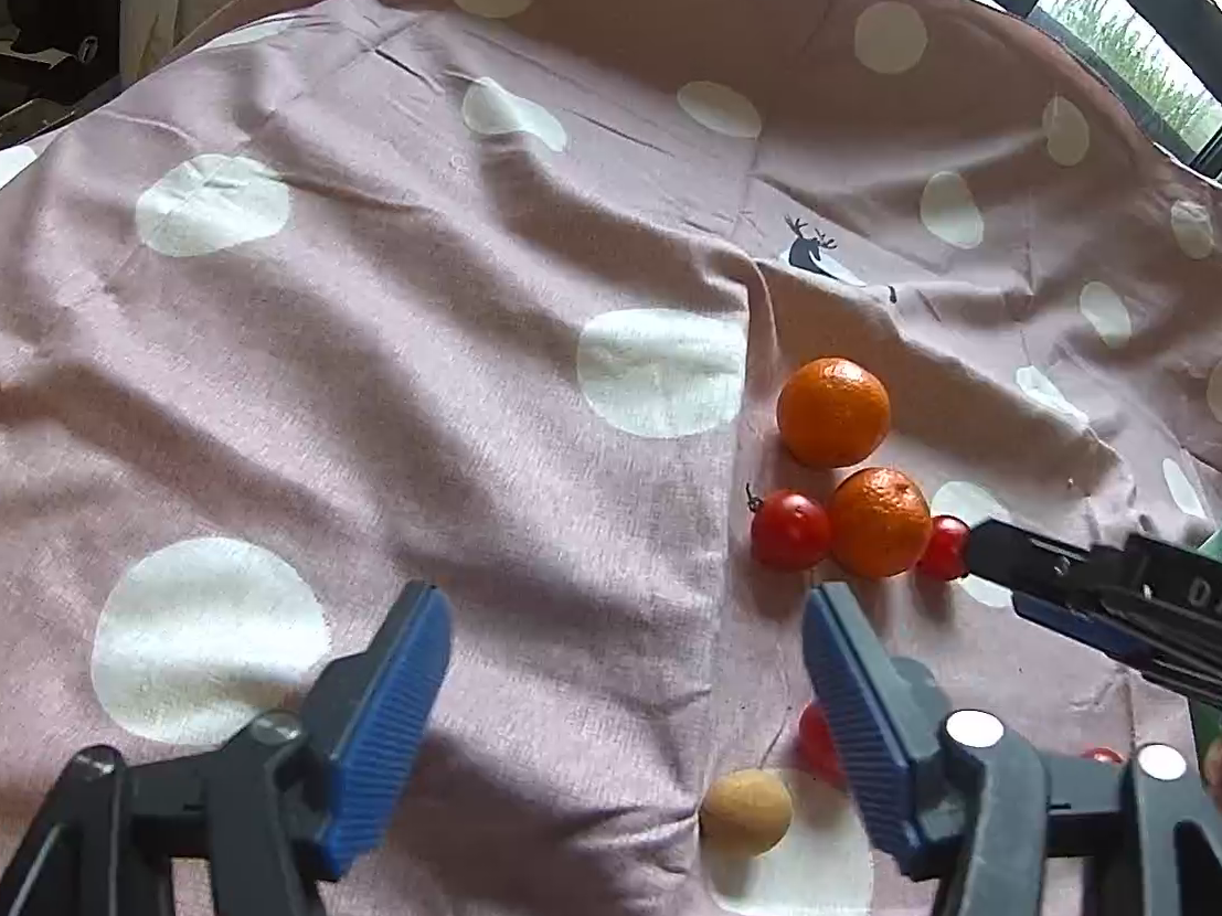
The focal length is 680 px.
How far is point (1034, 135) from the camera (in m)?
0.502
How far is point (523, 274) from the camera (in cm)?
26.0
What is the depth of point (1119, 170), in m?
0.527
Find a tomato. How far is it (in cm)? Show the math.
Location: (790, 530)
Edges: (789, 490), (789, 570)
Apparent size = 570 - 490 = 80 px
Real size ≈ 2.8 cm
Depth = focal length × real size / apparent size = 680 × 2.8 / 80 = 23.8 cm
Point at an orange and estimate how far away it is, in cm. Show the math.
Location: (833, 411)
Edges: (832, 358), (832, 467)
Apparent size = 467 - 358 = 109 px
Real size ≈ 4.4 cm
Depth = focal length × real size / apparent size = 680 × 4.4 / 109 = 27.4 cm
